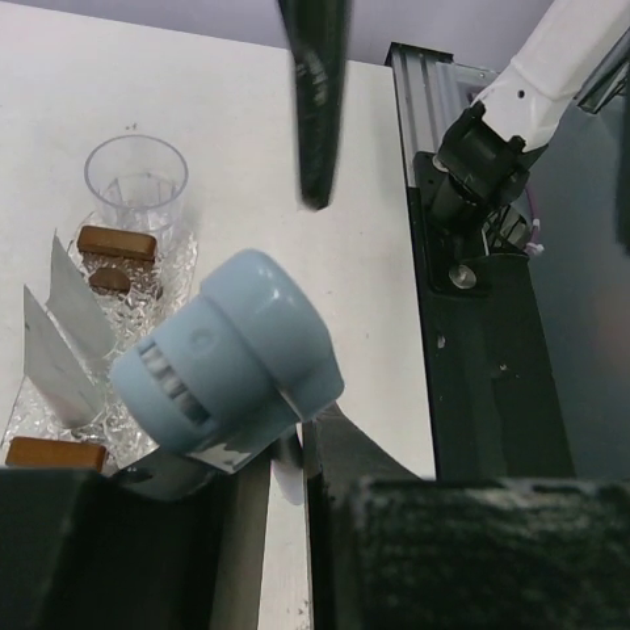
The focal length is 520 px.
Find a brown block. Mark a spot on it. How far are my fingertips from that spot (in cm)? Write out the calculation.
Where the fingertips would meet: pixel (286, 380), depth: about 14.9 cm
Brown block: pixel (28, 452), depth: about 32.3 cm
Ahead = object depth - fingertip depth = 32.3 - 14.9 = 17.4 cm
Right of the fingertips: about -16.9 cm
Down from the fingertips: about 6.6 cm
Total distance = sqrt(ahead^2 + right^2 + down^2) = sqrt(17.4^2 + (-16.9)^2 + 6.6^2) = 25.1 cm
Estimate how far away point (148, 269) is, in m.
0.420
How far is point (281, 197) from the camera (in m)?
0.561
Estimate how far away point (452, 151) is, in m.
0.491
